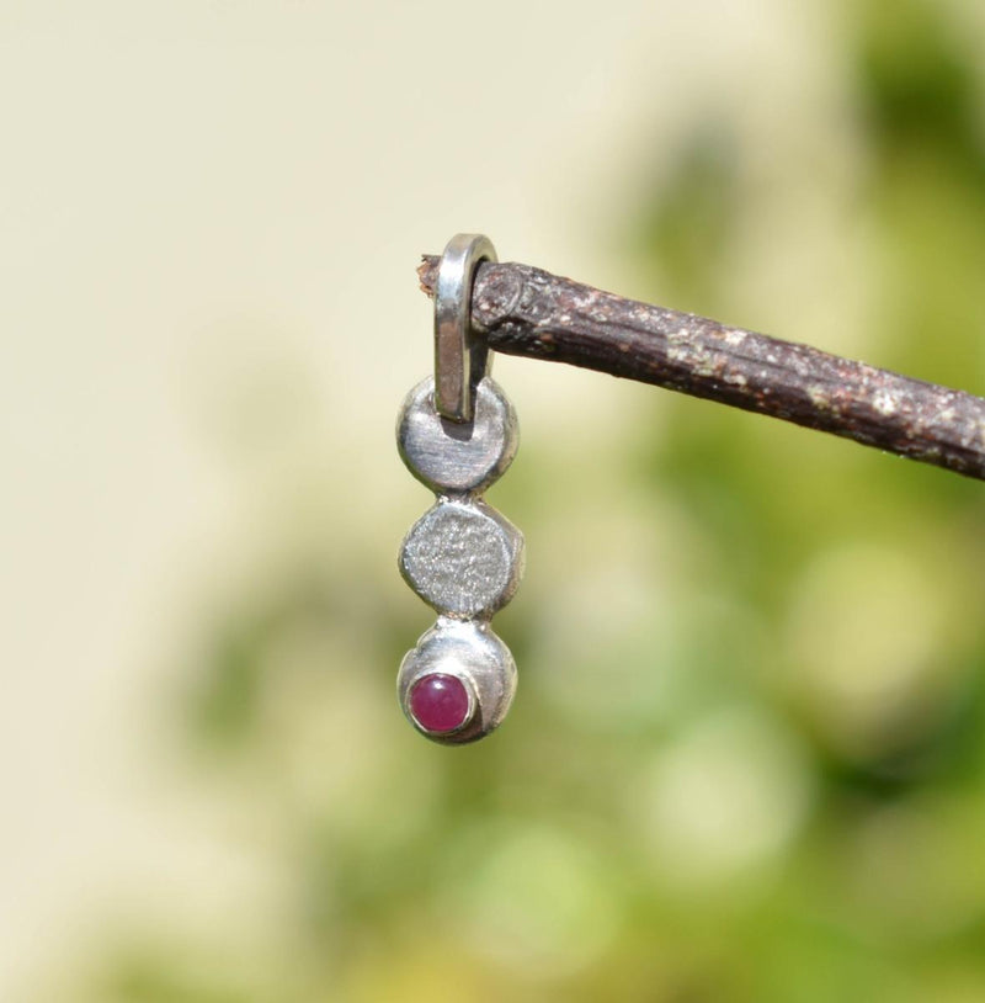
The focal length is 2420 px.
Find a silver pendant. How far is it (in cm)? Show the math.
Location: (459, 523)
Endpoints: (459, 234), (459, 741)
Apparent span = 741 − 234 = 507 px
Actual span ≈ 2.6 cm
Distance from the camera = focal length × actual span ÷ apparent span = 2420 × 2.6 ÷ 507 = 12.4 cm
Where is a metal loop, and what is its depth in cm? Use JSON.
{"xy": [457, 327], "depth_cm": 11.8}
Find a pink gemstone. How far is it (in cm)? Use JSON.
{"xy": [440, 702], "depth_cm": 12.5}
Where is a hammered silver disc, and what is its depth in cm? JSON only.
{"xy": [463, 558], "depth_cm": 12.6}
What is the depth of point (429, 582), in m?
0.127
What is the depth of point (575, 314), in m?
0.113
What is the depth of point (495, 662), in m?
0.126
